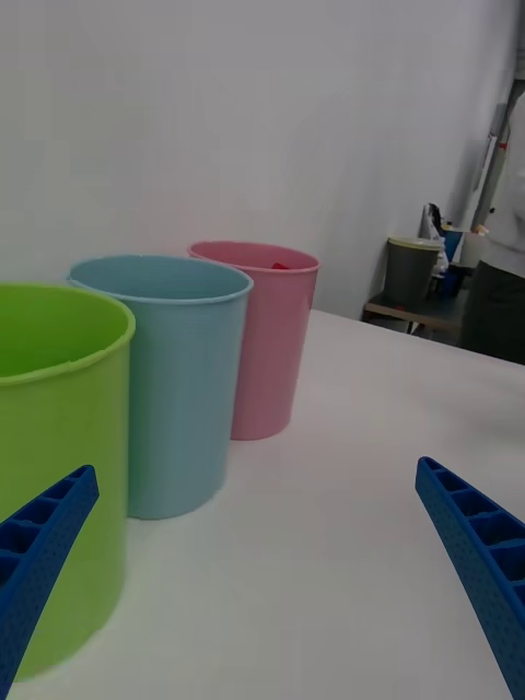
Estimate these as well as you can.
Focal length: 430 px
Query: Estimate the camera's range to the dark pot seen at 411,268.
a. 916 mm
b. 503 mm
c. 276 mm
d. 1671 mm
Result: d
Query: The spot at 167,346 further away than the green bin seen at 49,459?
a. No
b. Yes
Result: b
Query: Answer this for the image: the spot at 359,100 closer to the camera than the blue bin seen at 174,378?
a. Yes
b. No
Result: b
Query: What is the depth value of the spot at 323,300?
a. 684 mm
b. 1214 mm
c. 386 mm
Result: b
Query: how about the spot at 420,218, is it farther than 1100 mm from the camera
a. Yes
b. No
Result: a
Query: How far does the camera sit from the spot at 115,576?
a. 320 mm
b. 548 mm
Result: a
